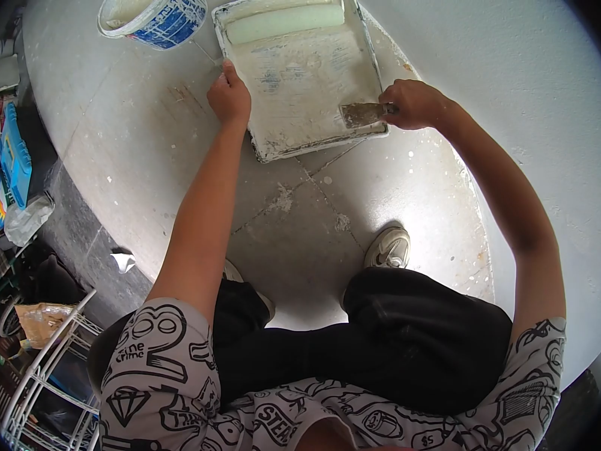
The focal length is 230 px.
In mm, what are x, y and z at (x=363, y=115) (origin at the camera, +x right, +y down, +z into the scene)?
(125, -214, 404)

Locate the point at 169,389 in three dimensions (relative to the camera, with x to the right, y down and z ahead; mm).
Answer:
(-102, 132, 127)

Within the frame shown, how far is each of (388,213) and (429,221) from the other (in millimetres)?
132

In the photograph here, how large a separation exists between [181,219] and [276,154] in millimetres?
254

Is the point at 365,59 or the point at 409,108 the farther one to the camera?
the point at 365,59

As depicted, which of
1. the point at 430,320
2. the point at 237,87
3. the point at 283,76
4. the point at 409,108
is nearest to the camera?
the point at 430,320

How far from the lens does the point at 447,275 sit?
623 millimetres

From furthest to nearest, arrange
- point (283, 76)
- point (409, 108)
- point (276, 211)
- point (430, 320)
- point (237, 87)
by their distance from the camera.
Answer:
point (276, 211)
point (283, 76)
point (237, 87)
point (409, 108)
point (430, 320)

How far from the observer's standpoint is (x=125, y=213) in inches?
21.23

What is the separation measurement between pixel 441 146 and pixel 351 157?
0.792 feet

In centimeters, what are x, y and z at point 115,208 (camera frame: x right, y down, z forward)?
(-55.8, -5.2, 53.4)

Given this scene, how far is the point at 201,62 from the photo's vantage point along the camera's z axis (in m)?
0.39

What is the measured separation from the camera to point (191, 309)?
0.20 meters

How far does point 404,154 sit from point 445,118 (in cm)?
22.8

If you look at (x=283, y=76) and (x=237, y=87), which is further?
(x=283, y=76)

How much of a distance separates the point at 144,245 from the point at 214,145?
0.47m

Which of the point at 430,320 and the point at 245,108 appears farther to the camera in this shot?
the point at 245,108

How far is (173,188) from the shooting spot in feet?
1.69

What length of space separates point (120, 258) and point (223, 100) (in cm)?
63.6

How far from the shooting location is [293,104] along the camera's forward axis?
41.7cm

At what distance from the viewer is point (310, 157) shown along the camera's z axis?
0.48 m

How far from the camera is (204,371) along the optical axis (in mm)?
175

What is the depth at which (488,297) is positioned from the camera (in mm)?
693
